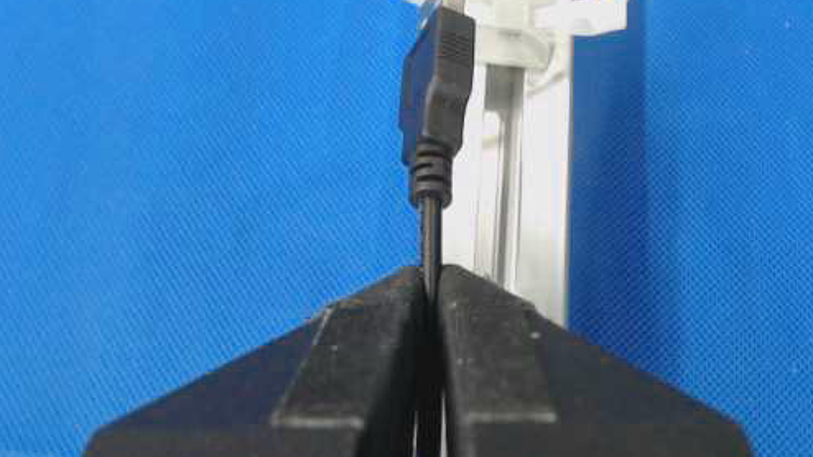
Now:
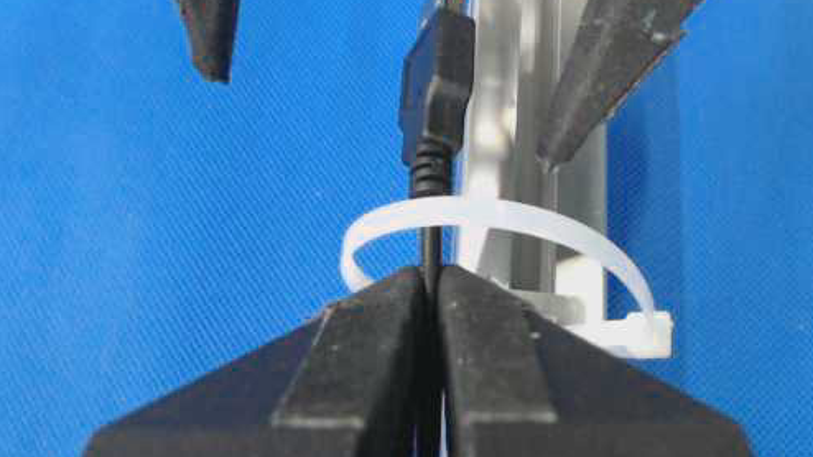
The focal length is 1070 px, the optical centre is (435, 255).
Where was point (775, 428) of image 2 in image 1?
[722, 128]
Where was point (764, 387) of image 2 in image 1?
[713, 96]
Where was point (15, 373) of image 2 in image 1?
[70, 81]
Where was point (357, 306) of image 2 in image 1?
on the gripper
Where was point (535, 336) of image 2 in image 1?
on the gripper
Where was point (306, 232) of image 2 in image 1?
out of view
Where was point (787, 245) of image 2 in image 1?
out of view
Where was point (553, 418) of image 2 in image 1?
on the gripper
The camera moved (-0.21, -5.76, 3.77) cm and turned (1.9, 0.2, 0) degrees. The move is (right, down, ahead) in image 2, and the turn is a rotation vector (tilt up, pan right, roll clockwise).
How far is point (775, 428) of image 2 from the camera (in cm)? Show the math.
Match in image 1: (722, 128)
Lens distortion: small
With the camera's turn undone = (722, 128) rotated by (-1.9, -0.2, 0) degrees = (717, 164)
Shift in y = 164 - 428 = -264 px
Pixels from centre = 164 - 255 = -91 px
Depth = (focal length · move down - pixels from centre · move ahead) / shift = (1070 · (-5.76) - (-91) · 3.77) / (-264) = (-6163.2 - (-343.07)) / (-264) = -5820.13 / (-264) = 22.0 cm
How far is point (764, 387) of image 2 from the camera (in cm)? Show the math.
Match in image 1: (713, 96)
Lens distortion: small
With the camera's turn undone = (713, 96) rotated by (-1.9, -0.2, 0) degrees = (708, 132)
Shift in y = 132 - 387 = -255 px
Pixels from centre = 132 - 255 = -123 px
Depth = (focal length · move down - pixels from centre · move ahead) / shift = (1070 · (-5.76) - (-123) · 3.77) / (-255) = (-6163.2 - (-463.71)) / (-255) = -5699.49 / (-255) = 22.4 cm
